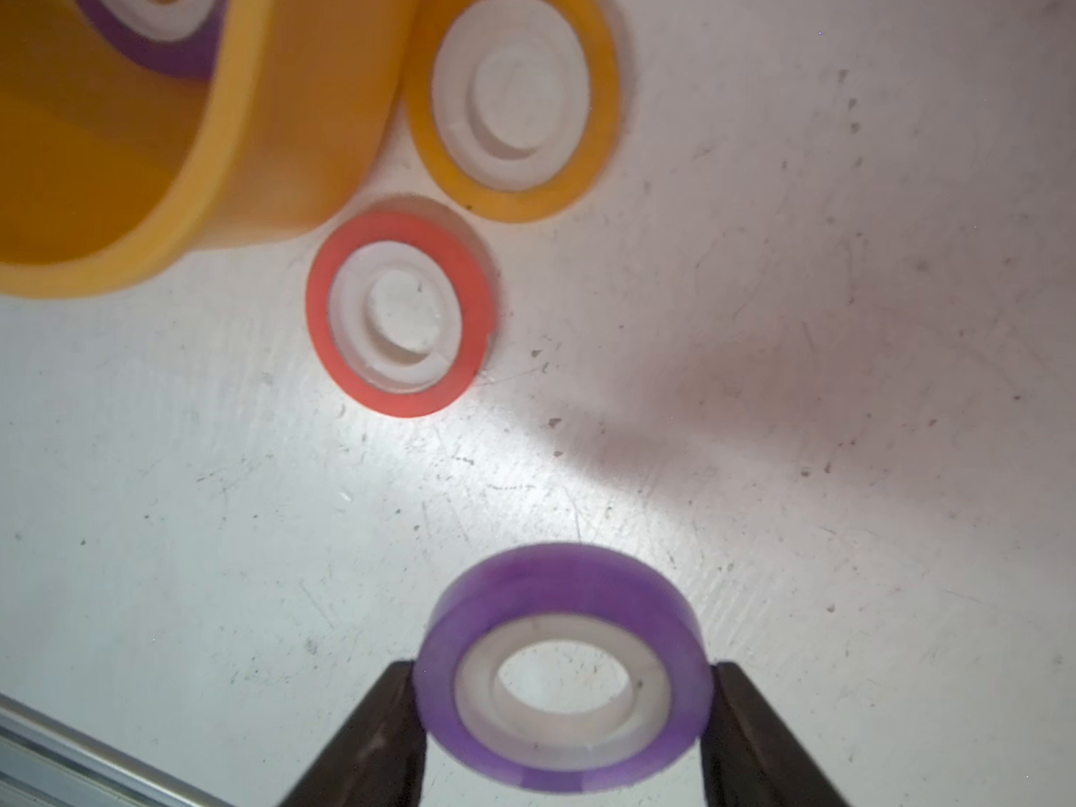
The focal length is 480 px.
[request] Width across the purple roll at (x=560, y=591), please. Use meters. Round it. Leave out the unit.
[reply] 0.05
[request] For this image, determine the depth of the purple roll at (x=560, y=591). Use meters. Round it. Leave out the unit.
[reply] 0.08
